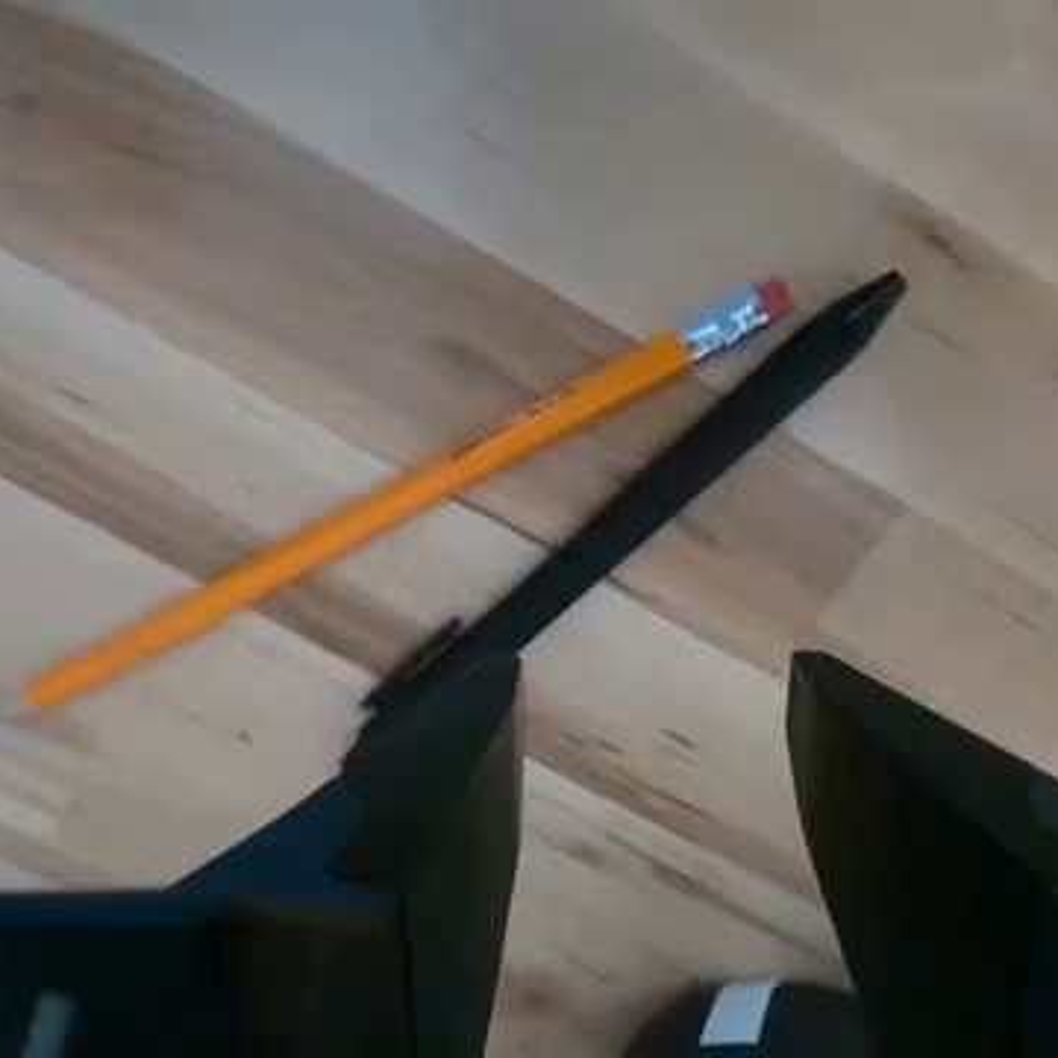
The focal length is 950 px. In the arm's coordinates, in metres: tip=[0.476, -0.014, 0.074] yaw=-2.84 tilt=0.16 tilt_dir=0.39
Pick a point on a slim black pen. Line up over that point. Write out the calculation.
Slim black pen: pixel (630, 504)
Where the gripper would land: (699, 492)
Error right in the picture ≈ -0.012 m
Error up in the picture ≈ -0.002 m
Picture right, in the arm's axes = (cos(yaw), sin(yaw)) = (cos(-2.84), sin(-2.84)) = (-0.955, -0.297)
Picture up, in the arm's axes = (-sin(yaw), cos(yaw)) = (0.297, -0.955)
Move = error right × picture right + error up × picture up = -0.012 × (-0.955, -0.297) + (-0.002) × (0.297, -0.955) = (0.011, 0.005) m
New position = tip + move = (0.476, -0.014) + (0.011, 0.005) = (0.487, -0.009) m
Length of the move = √(0.011² + 0.005²) = 0.012 m
Lined up to begin with (within 0.02 m)? 0.012 < 0.02, so yes
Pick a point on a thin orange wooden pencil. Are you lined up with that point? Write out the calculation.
Thin orange wooden pencil: pixel (365, 515)
Where the gripper would land: (699, 492)
Error right in the picture ≈ -0.063 m
Error up in the picture ≈ -0.007 m
Picture right, in the arm's axes = (cos(yaw), sin(yaw)) = (cos(-2.84), sin(-2.84)) = (-0.955, -0.297)
Picture up, in the arm's axes = (-sin(yaw), cos(yaw)) = (0.297, -0.955)
Move = error right × picture right + error up × picture up = -0.063 × (-0.955, -0.297) + (-0.007) × (0.297, -0.955) = (0.058, 0.025) m
New position = tip + move = (0.476, -0.014) + (0.058, 0.025) = (0.534, 0.011) m
Length of the move = √(0.058² + 0.025²) = 0.063 m
Lined up (within 0.02 m)? 0.063 ≥ 0.02, so no
